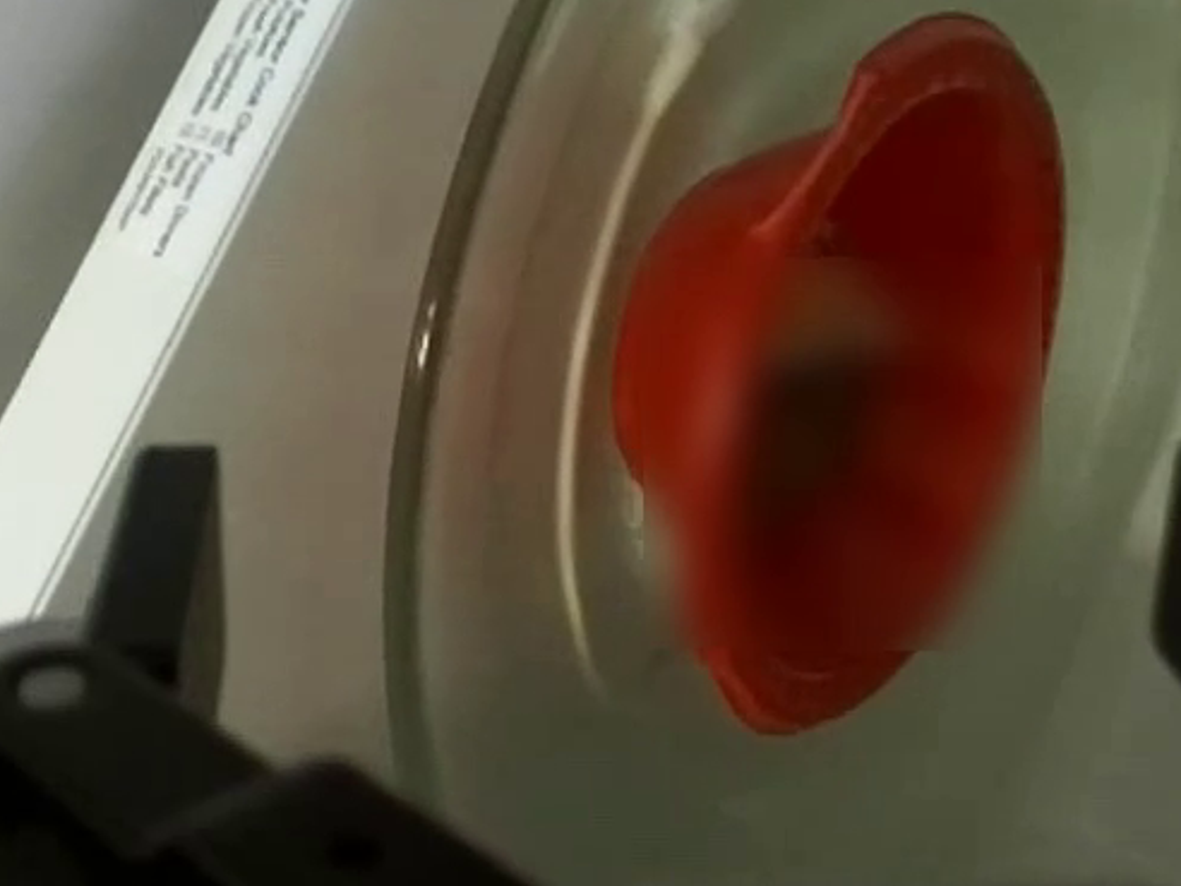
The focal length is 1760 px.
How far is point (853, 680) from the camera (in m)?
0.375
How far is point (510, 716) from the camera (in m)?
0.374
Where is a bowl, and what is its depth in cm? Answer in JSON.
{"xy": [709, 282], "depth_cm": 32.2}
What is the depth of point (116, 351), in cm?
30.9
